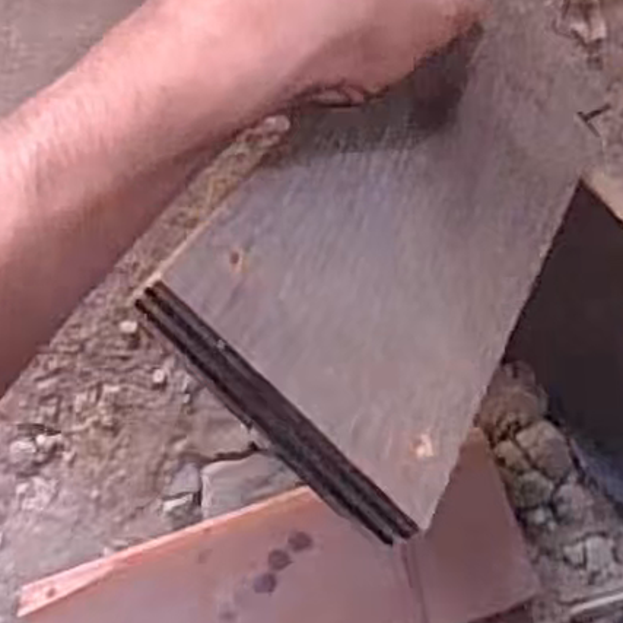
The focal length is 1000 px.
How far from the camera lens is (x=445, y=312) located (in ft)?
0.861

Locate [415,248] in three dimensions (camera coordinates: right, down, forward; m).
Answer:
(0.028, -0.018, 0.269)

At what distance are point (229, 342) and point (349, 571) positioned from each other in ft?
0.813

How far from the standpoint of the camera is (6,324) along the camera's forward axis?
211 mm

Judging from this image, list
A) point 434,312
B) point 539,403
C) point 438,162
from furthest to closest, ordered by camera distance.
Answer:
point 539,403
point 438,162
point 434,312

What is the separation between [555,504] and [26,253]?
32.0cm

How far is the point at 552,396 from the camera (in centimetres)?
44.8

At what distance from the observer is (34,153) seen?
8.22 inches

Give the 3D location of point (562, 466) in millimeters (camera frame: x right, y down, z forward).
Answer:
(112, 67, 454)

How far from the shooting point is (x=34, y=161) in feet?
0.684

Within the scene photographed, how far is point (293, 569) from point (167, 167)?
0.837ft

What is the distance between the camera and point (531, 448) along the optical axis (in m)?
0.451

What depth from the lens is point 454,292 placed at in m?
0.270

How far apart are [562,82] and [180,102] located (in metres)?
0.191

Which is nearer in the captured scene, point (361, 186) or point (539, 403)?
point (361, 186)

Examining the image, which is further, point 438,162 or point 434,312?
point 438,162

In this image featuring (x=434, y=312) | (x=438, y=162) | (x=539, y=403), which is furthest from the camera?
(x=539, y=403)

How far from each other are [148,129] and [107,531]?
0.905 feet

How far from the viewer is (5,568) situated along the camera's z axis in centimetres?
46.6

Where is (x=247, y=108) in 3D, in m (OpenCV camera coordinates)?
(-0.015, -0.049, 0.235)

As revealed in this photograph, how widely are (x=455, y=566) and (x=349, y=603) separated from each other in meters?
0.048

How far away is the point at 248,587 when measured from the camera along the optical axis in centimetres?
43.9
